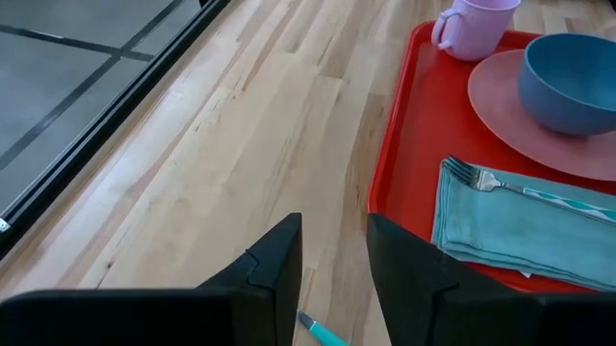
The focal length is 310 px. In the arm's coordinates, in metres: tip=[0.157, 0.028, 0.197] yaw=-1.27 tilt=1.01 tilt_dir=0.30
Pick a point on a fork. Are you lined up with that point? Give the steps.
Fork: at (475, 177)
Going straight down, the gripper lands at: (320, 341)
Offset right in the picture ≈ 0.184 m
Offset up in the picture ≈ 0.170 m
Picture right, in the arm's axes = (cos(yaw), sin(yaw)) = (cos(-1.27), sin(-1.27)) = (0.296, -0.955)
Picture up, in the arm's axes = (-sin(yaw), cos(yaw)) = (0.955, 0.296)
Move = offset right × picture right + offset up × picture up = 0.184 × (0.296, -0.955) + 0.170 × (0.955, 0.296) = (0.217, -0.125) m
Target = tip + move = (0.157, 0.028) + (0.217, -0.125) = (0.374, -0.097) m
Distance to move = √(0.217² + (-0.125)²) = 0.250 m
Lined up (within 0.02 m)? 0.250 ≥ 0.02, so no
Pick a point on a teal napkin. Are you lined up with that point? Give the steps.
Teal napkin: at (499, 229)
Going straight down, the gripper lands at: (320, 341)
Offset right in the picture ≈ 0.189 m
Offset up in the picture ≈ 0.105 m
Picture right, in the arm's axes = (cos(yaw), sin(yaw)) = (cos(-1.27), sin(-1.27)) = (0.296, -0.955)
Picture up, in the arm's axes = (-sin(yaw), cos(yaw)) = (0.955, 0.296)
Move = offset right × picture right + offset up × picture up = 0.189 × (0.296, -0.955) + 0.105 × (0.955, 0.296) = (0.156, -0.149) m
Target = tip + move = (0.157, 0.028) + (0.156, -0.149) = (0.313, -0.121) m
Distance to move = √(0.156² + (-0.149)²) = 0.216 m
Lined up (within 0.02 m)? 0.216 ≥ 0.02, so no
